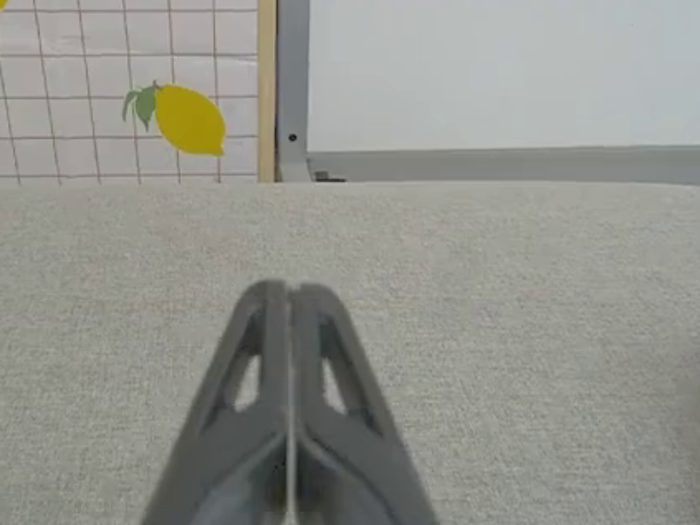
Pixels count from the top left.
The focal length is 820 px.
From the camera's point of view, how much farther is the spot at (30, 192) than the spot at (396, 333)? 95 mm
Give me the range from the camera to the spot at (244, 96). 933 mm
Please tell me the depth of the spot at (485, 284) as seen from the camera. 379 mm
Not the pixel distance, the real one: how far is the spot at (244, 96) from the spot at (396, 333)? 650 mm
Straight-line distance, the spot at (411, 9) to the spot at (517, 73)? 179 mm
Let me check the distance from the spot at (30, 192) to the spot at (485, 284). 247 mm
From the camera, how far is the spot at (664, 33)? 1150 mm
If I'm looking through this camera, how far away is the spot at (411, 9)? 1076 mm
